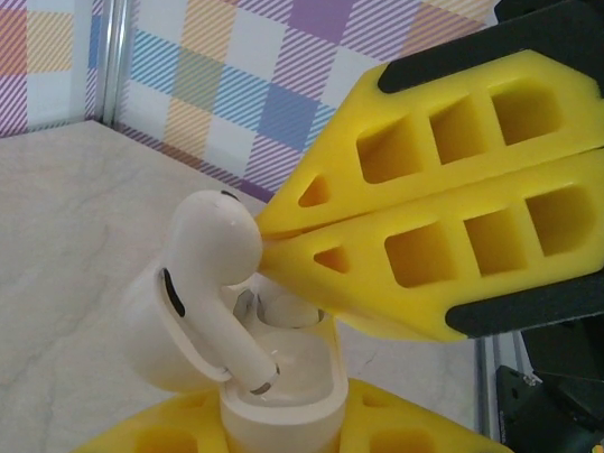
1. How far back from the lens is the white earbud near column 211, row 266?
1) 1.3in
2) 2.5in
2
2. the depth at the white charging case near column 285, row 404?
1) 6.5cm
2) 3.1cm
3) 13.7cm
1
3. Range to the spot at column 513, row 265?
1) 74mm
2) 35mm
1
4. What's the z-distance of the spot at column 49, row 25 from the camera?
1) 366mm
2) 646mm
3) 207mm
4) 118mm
2
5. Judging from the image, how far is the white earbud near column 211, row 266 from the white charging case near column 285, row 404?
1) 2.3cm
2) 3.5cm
1
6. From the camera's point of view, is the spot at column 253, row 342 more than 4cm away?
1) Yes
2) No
1
